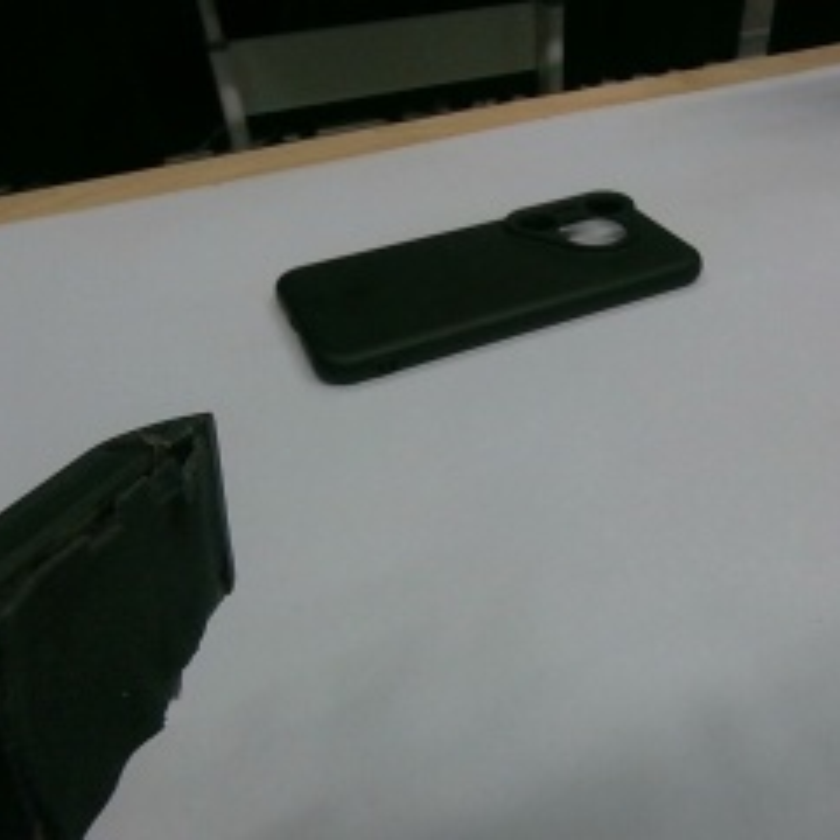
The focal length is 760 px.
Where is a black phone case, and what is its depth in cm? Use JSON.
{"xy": [390, 306], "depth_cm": 28.8}
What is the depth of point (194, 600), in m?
0.080
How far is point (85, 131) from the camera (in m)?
1.545
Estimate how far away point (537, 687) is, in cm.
17.7
